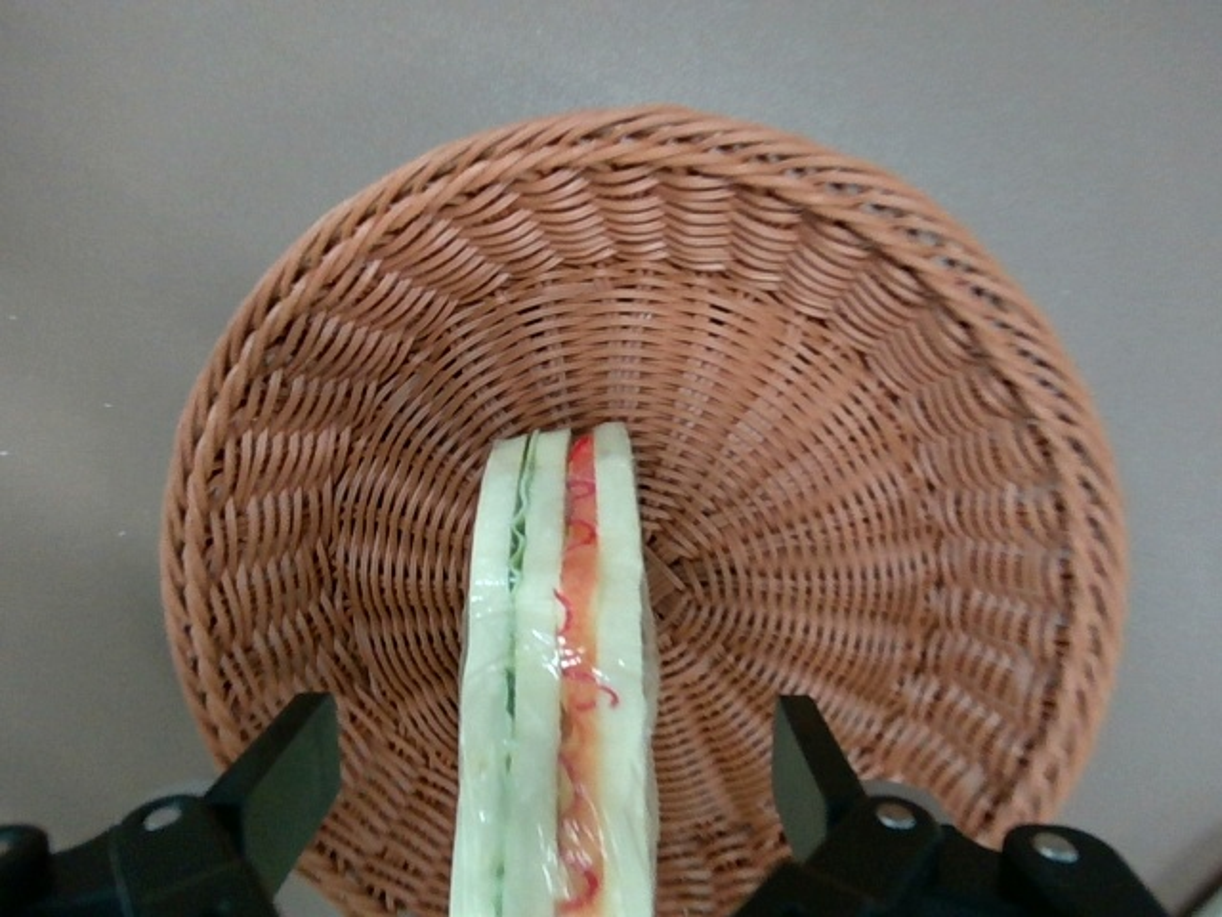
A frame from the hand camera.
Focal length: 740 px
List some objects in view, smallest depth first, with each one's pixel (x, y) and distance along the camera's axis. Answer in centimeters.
- wrapped sandwich: [558, 814]; 17.9 cm
- brown wicker basket: [877, 484]; 25.4 cm

